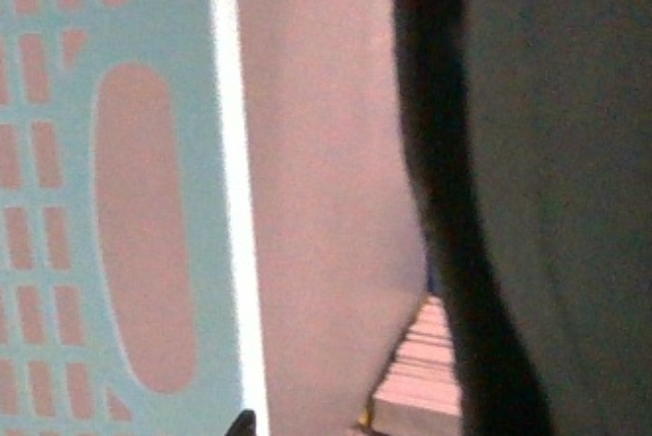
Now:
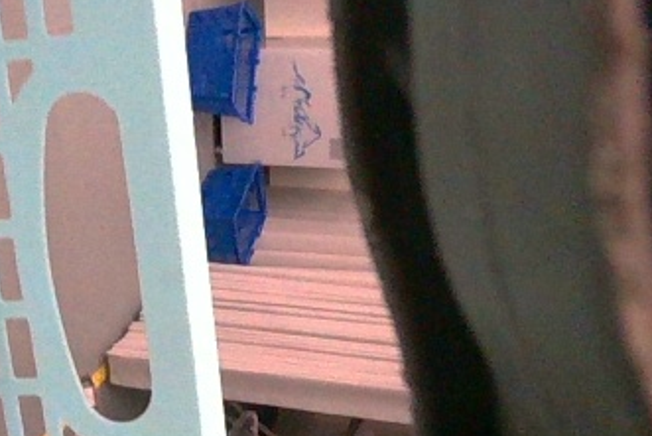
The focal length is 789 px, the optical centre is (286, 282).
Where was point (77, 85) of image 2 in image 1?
moved
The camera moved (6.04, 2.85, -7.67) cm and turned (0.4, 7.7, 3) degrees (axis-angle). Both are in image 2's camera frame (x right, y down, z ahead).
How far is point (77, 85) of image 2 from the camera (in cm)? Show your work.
Same point in image 1: it moved, so can't triangulate
Estimated depth ≈ 24.8 cm
